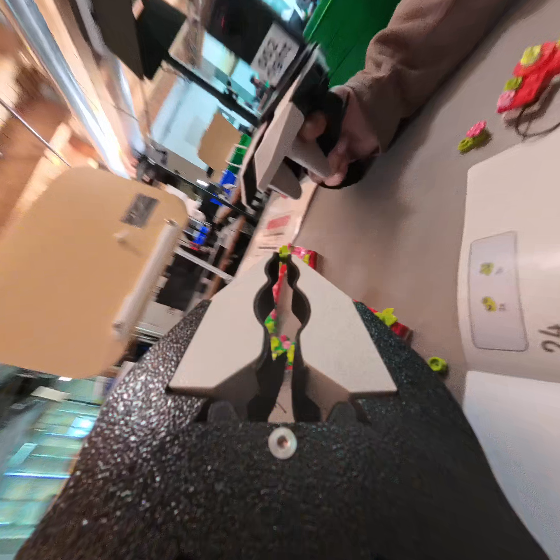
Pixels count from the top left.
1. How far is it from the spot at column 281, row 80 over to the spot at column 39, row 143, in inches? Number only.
193.0
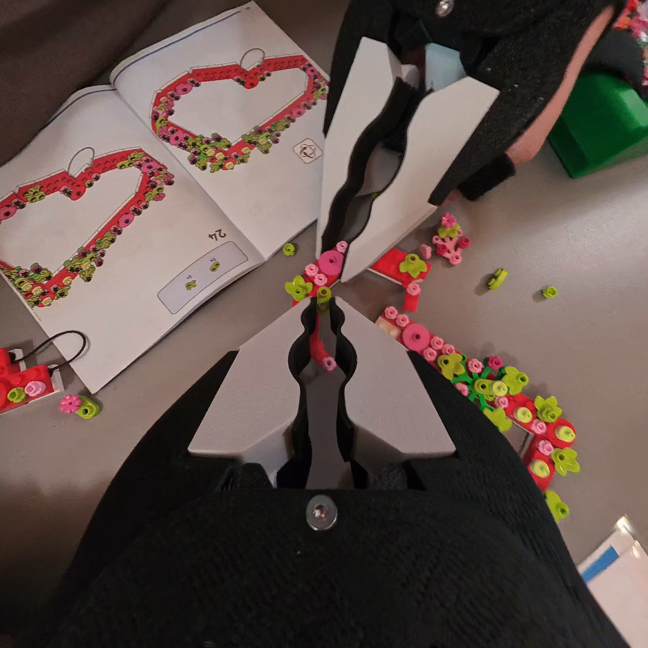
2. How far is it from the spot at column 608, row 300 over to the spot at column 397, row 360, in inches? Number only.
7.5
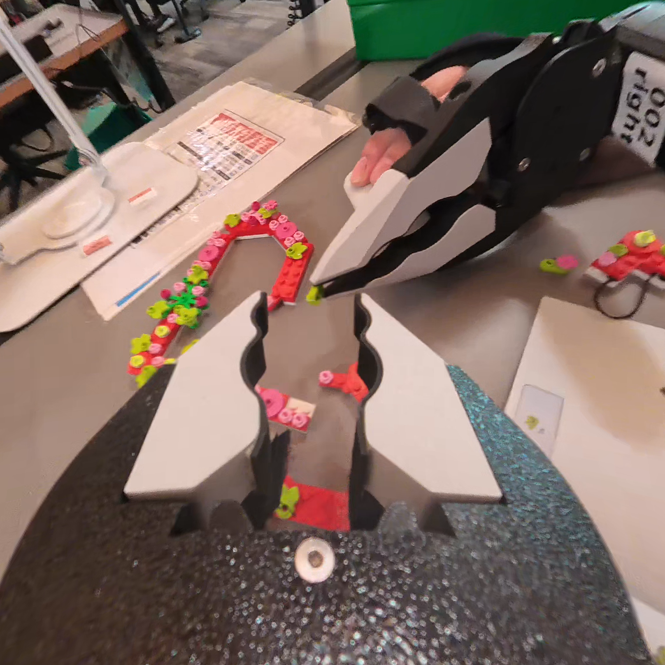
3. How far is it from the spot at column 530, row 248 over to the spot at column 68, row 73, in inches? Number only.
62.5
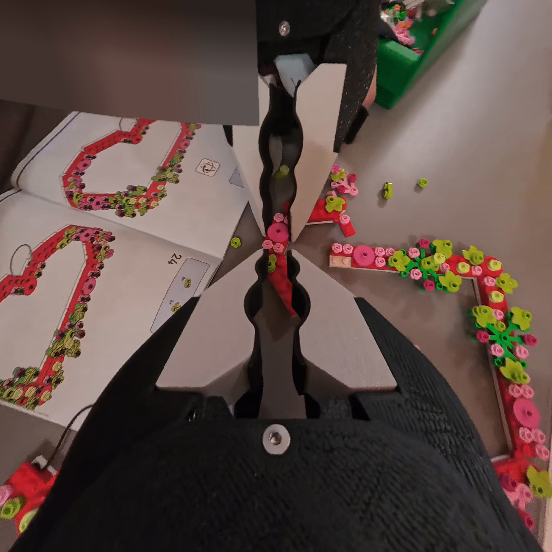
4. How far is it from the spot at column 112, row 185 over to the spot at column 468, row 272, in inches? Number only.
11.0
